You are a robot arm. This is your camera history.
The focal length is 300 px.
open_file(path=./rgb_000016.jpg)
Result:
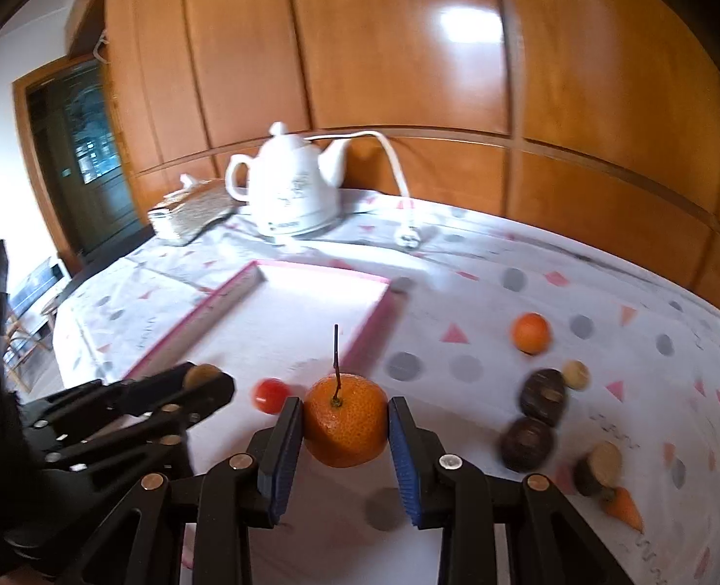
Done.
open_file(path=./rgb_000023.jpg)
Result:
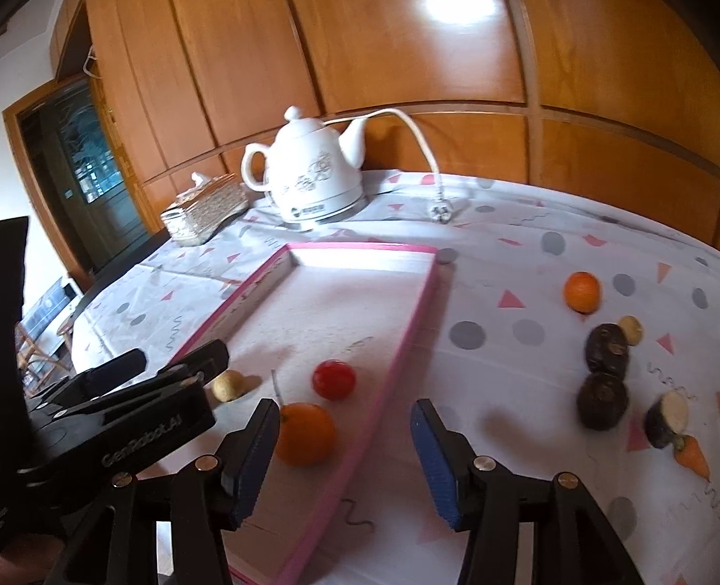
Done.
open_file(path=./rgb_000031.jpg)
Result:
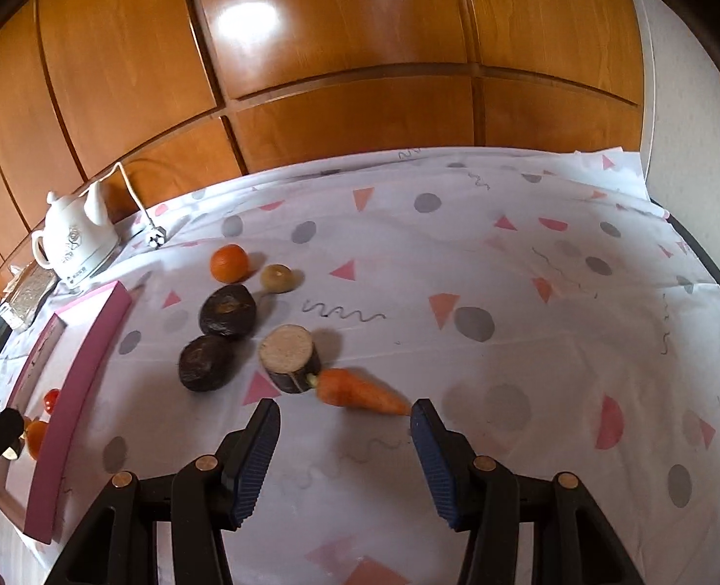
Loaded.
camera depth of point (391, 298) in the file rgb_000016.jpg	32.7cm.
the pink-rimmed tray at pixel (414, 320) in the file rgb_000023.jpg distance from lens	22.0cm.
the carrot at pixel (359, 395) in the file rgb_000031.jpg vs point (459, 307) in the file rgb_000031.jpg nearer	The carrot at pixel (359, 395) in the file rgb_000031.jpg.
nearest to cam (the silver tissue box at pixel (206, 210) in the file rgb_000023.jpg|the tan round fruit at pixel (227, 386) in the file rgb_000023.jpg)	The tan round fruit.
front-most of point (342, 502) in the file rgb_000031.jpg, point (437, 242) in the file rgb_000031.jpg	Point (342, 502) in the file rgb_000031.jpg.
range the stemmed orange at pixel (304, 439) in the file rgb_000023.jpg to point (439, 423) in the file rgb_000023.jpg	9.1cm.
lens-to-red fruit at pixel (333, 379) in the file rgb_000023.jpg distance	19.3cm.
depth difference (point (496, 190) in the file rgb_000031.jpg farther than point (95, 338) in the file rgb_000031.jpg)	8.7cm.
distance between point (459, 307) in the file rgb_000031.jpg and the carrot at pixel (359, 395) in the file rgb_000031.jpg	10.1cm.
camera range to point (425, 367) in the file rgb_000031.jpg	17.7cm.
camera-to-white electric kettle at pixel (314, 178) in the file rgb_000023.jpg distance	42.3cm.
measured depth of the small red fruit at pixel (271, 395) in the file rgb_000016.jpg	20.8cm.
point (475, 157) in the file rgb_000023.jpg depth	44.5cm.
